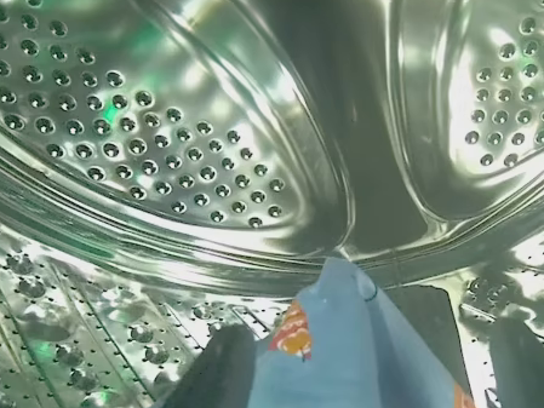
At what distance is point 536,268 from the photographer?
1.077 ft

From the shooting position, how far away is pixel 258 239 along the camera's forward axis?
1.262ft

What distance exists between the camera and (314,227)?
0.379 meters

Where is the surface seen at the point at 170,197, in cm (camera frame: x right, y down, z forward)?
(-6.0, -0.3, 37.6)

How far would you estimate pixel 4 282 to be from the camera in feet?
1.067

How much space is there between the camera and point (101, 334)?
0.332 meters

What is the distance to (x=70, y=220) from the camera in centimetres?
36.6

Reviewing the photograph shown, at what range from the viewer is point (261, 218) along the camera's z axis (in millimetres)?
381

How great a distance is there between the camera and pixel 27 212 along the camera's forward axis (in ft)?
1.165

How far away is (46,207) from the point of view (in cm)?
36.0

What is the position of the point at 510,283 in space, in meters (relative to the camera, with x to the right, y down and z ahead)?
(0.142, 0.048, 0.338)

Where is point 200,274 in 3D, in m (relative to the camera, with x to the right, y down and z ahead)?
(-0.042, 0.043, 0.374)
